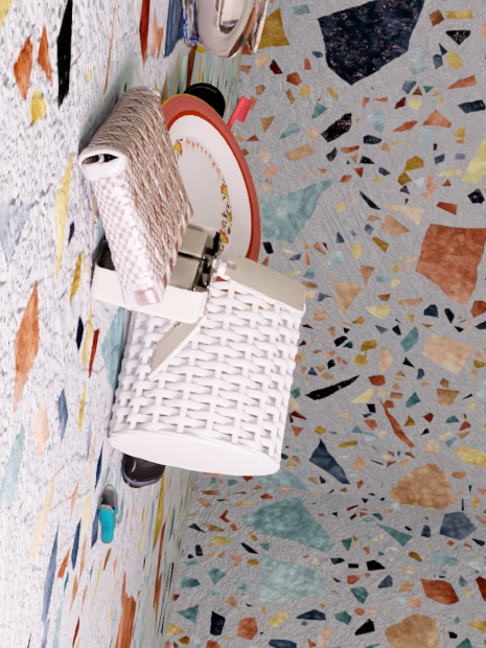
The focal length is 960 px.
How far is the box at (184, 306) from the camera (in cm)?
84.0
